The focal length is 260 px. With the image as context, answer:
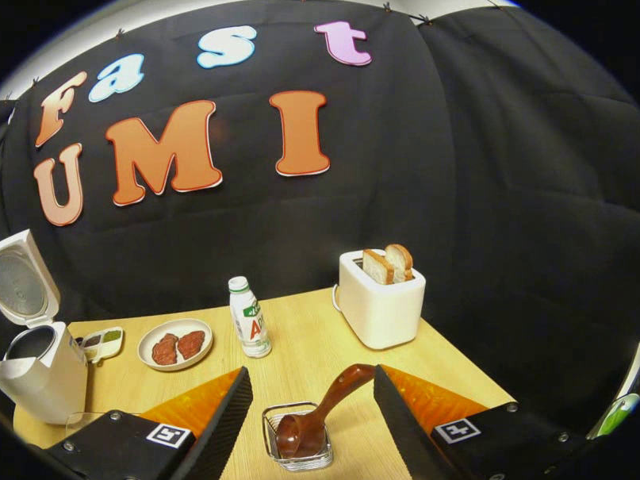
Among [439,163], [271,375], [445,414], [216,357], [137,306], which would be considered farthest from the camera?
[439,163]

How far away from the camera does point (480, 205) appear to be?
0.706 metres

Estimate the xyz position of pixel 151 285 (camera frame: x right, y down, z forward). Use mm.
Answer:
(-544, 157, 681)

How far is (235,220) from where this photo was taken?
2.304ft

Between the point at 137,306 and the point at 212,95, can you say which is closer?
the point at 212,95

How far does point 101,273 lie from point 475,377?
1.061 metres

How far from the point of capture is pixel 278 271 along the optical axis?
2.565 feet

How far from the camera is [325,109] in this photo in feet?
2.200

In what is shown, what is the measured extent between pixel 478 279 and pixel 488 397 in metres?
0.551

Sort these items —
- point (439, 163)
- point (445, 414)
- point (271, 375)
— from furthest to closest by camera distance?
point (439, 163), point (271, 375), point (445, 414)

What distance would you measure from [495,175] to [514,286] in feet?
1.294

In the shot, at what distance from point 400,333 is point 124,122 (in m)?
0.956

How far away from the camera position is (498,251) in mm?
659

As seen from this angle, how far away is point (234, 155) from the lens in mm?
650

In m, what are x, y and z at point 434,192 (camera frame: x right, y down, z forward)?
(0.404, -0.196, 0.824)

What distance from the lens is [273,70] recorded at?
23.79 inches

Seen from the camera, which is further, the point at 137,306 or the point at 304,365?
the point at 137,306

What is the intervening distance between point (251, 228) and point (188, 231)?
19.2 cm

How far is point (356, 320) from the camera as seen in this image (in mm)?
483

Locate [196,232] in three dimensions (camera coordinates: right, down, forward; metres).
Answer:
(-0.360, -0.029, 0.681)

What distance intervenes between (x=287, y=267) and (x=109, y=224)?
607 millimetres

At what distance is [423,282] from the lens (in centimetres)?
41.5
